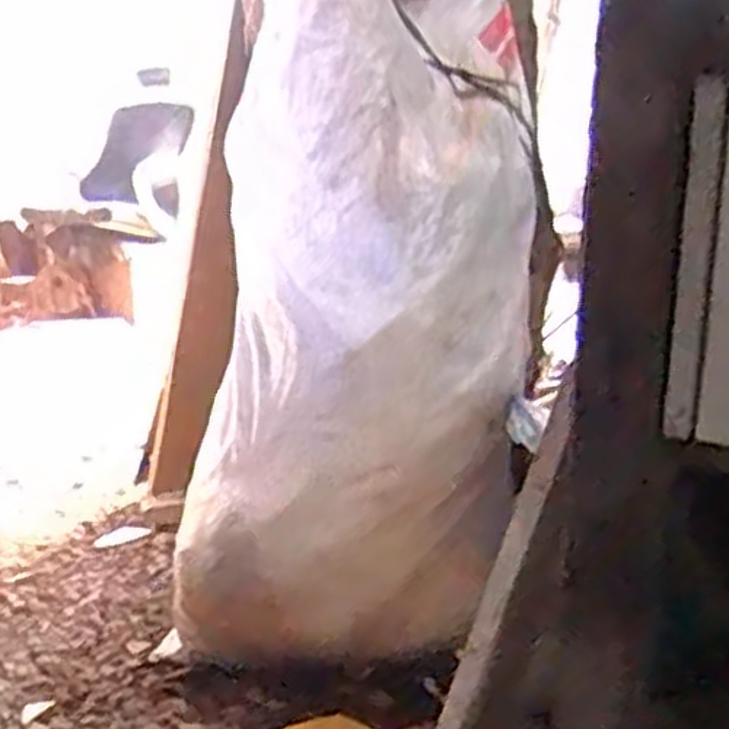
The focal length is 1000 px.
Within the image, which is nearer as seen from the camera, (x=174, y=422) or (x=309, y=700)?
(x=309, y=700)

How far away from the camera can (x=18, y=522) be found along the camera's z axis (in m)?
1.820

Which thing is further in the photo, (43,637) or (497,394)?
(43,637)

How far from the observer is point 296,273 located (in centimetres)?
111.9

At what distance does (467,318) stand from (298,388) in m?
0.204

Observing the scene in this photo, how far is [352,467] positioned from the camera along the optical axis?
113.1 cm

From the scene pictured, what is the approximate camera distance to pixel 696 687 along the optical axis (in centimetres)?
75.4

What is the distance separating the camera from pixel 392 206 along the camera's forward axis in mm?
1079

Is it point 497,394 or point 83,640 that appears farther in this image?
point 83,640

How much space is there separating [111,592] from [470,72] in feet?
2.997

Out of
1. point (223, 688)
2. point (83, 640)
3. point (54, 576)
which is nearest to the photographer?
point (223, 688)

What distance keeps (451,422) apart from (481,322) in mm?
118

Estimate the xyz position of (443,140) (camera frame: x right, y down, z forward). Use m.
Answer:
(0.089, -0.253, 1.167)

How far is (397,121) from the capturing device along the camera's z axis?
1074 mm

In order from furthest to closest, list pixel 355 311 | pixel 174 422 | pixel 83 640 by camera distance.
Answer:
1. pixel 174 422
2. pixel 83 640
3. pixel 355 311

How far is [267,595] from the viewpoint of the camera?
44.13 inches

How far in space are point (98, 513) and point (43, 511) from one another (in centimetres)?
11.9

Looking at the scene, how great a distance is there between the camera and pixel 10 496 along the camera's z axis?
1.954 meters

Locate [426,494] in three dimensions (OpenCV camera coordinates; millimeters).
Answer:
(71, 151, 1159)

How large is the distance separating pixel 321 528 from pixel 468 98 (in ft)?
1.731

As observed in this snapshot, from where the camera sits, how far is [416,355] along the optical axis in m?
1.114

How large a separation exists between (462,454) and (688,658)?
451 millimetres

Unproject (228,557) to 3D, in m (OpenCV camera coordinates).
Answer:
(-0.160, 0.226, 1.161)
